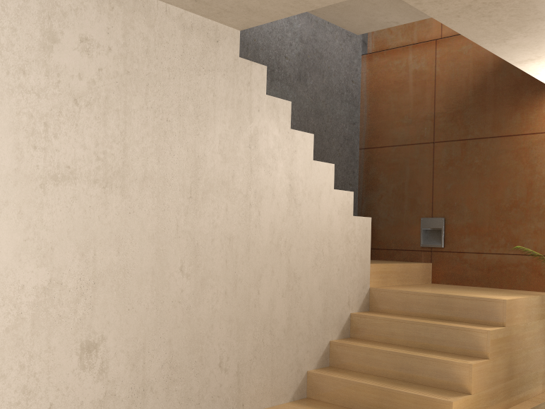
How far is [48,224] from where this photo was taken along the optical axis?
9.32ft

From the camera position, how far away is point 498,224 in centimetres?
523

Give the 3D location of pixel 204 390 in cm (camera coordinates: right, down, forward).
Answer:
(-39, 106, 354)

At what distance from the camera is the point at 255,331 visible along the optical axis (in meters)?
3.87

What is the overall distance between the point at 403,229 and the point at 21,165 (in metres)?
3.86

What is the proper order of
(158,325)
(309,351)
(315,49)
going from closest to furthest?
(158,325) < (309,351) < (315,49)

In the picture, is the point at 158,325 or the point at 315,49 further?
the point at 315,49

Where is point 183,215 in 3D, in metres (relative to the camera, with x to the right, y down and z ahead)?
(-0.49, 0.06, 3.45)

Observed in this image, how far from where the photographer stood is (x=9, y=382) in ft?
8.82

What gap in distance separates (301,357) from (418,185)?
7.40ft

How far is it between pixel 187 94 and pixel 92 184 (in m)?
0.80

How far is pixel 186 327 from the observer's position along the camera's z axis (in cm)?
345

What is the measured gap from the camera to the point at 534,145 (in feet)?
16.7

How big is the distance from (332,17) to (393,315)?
217 cm

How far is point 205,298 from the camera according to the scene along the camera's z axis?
356 centimetres

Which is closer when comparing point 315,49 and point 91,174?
point 91,174

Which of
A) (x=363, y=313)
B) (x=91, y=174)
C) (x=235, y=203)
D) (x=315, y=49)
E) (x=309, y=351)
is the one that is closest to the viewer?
(x=91, y=174)

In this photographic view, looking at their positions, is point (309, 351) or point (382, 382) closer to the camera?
point (382, 382)

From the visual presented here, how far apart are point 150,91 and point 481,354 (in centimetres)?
259

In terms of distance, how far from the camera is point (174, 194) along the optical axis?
11.1 ft

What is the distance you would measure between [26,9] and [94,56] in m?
0.38

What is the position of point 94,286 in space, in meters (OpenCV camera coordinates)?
(-0.87, 0.40, 3.02)

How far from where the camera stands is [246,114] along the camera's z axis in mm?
3839
